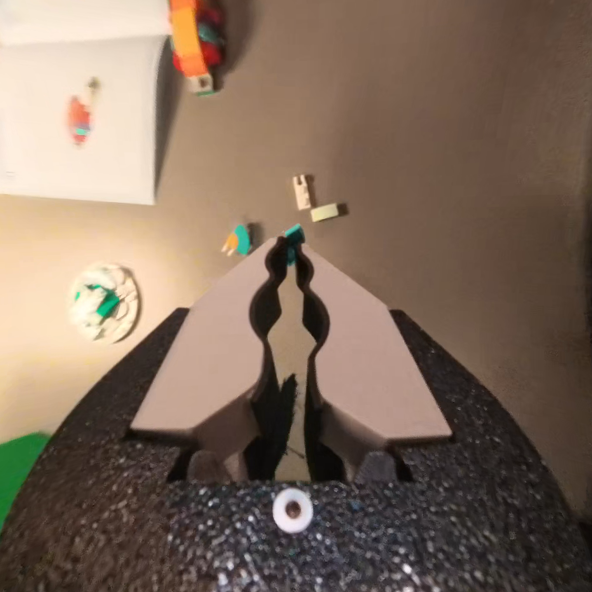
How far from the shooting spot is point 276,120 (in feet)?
0.731

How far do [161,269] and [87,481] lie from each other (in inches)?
8.19

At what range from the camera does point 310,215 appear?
0.723 ft

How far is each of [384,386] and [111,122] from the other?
275 mm

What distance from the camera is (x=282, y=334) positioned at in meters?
0.228

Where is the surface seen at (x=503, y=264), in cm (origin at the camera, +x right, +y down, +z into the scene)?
(12.1, -1.9, 19.6)

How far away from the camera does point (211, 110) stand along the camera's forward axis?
0.764 feet

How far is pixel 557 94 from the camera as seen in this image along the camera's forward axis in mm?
185

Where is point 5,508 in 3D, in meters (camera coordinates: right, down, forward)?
(-0.167, 0.121, 0.193)

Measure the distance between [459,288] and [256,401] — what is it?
171 mm

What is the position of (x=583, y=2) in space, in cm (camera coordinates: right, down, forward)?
(16.0, -16.3, 18.0)

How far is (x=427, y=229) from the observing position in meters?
0.205

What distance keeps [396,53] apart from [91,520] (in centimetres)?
25.9

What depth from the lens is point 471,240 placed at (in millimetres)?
199

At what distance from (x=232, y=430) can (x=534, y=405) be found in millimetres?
199

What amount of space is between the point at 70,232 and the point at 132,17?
0.172 metres

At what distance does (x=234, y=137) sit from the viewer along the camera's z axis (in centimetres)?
23.0

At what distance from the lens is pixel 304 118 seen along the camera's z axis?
218mm
